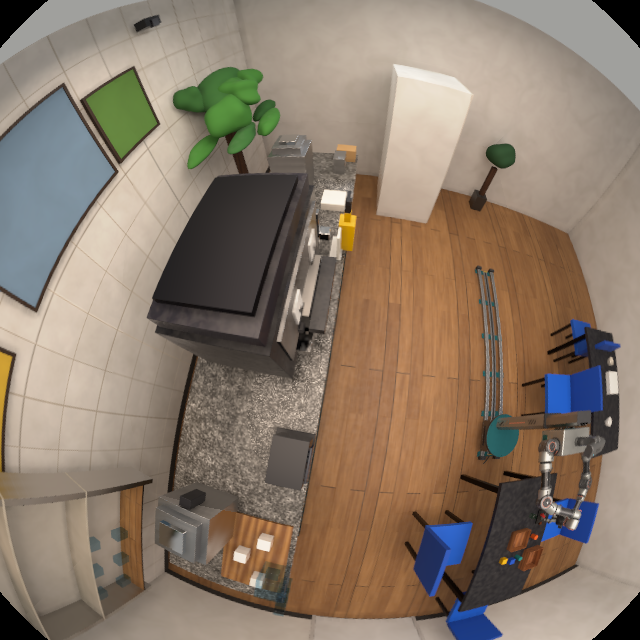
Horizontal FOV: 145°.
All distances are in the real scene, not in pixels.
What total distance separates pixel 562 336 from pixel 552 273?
106.3cm

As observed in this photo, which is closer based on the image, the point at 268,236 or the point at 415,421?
the point at 268,236

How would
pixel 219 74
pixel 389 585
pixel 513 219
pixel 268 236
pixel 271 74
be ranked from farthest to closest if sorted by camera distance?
pixel 513 219
pixel 271 74
pixel 389 585
pixel 219 74
pixel 268 236

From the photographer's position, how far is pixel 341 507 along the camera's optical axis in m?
1.927

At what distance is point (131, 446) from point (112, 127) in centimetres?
233.3

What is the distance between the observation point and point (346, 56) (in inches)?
69.36

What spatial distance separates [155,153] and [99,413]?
193.3 centimetres

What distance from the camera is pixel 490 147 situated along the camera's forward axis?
2218 millimetres

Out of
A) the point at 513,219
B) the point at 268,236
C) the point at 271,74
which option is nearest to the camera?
the point at 268,236

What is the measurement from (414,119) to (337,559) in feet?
14.237

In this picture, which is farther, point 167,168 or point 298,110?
point 298,110

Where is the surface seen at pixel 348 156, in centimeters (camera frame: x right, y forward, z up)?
(26.7, 202.3, 153.3)

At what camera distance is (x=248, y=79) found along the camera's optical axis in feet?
4.462

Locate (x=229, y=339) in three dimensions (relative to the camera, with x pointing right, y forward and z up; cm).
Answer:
(-32.8, 87.7, -7.1)

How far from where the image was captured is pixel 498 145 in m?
2.122

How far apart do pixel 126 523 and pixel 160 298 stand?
1.854 meters

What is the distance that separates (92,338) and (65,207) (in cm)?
82.7

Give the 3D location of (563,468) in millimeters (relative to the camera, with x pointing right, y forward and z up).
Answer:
(3112, 1735, -1898)

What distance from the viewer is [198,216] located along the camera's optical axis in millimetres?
966

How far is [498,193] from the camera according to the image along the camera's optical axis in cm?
305.2

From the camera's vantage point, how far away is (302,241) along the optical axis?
1.109 metres

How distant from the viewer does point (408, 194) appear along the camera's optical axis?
2699 mm

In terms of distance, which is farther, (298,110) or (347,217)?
(298,110)
